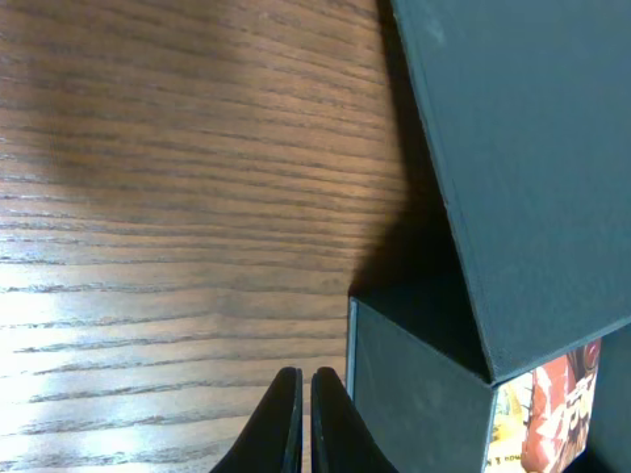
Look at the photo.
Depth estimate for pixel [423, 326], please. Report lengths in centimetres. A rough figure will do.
roughly 18 centimetres
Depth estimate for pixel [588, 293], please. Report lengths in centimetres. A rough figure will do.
roughly 16 centimetres
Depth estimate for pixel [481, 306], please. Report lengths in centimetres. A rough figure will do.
roughly 14 centimetres
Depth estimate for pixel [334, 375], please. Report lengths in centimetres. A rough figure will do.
roughly 9 centimetres
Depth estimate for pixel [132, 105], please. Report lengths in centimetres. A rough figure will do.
roughly 14 centimetres
